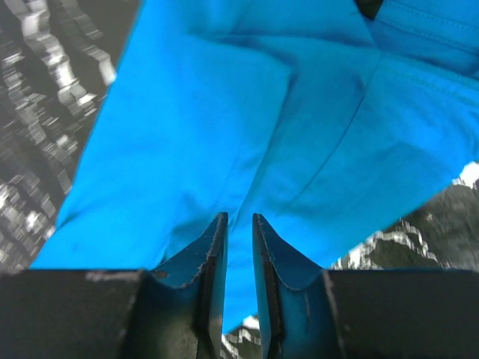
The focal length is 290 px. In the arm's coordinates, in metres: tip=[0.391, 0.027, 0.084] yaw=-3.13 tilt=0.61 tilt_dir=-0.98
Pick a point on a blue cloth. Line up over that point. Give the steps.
Blue cloth: at (304, 114)
Going straight down, the gripper lands at: (275, 175)
Gap right in the picture: about 0.018 m
Gap up in the picture: about 0.044 m
Picture right, in the arm's axes = (cos(yaw), sin(yaw)) = (cos(-3.13), sin(-3.13)) = (-1.000, -0.012)
Picture up, in the arm's axes = (-sin(yaw), cos(yaw)) = (0.012, -1.000)
Move = gap right * picture right + gap up * picture up = 0.018 * (-1.000, -0.012) + 0.044 * (0.012, -1.000) = (-0.017, -0.044) m
New position = tip + move = (0.391, 0.027) + (-0.017, -0.044) = (0.374, -0.017) m
Length of the move = sqrt((-0.017)^2 + (-0.044)^2) = 0.047 m
Lined up before moving (within 0.02 m)? 0.047 >= 0.02, so no
